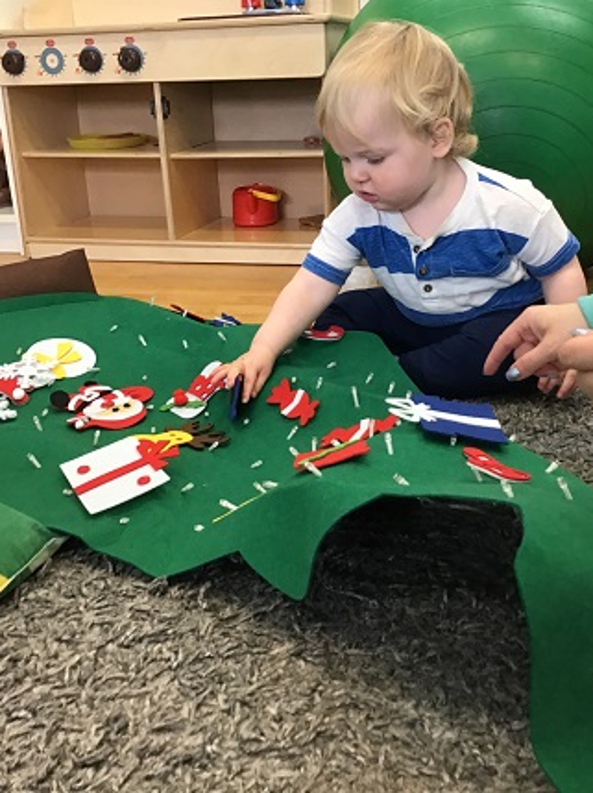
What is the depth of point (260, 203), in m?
2.236
